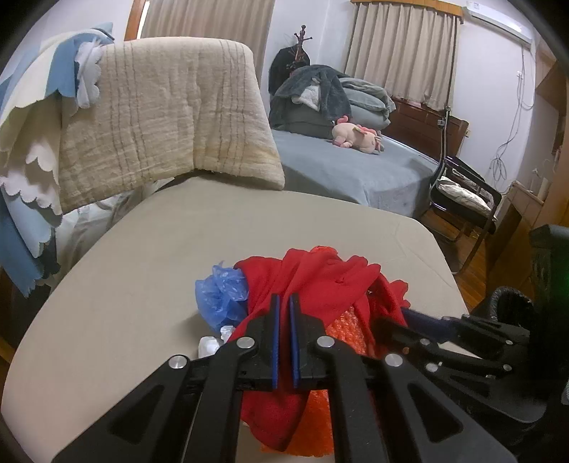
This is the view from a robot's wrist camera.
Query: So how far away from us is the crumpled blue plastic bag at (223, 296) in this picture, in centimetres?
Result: 13.5 centimetres
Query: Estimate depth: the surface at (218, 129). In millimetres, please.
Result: 365 millimetres
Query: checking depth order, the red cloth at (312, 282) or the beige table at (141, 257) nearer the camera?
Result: The red cloth
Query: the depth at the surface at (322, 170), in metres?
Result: 0.735 metres
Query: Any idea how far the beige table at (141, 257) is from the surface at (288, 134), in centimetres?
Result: 119.5 centimetres
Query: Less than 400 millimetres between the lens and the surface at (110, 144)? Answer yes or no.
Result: Yes
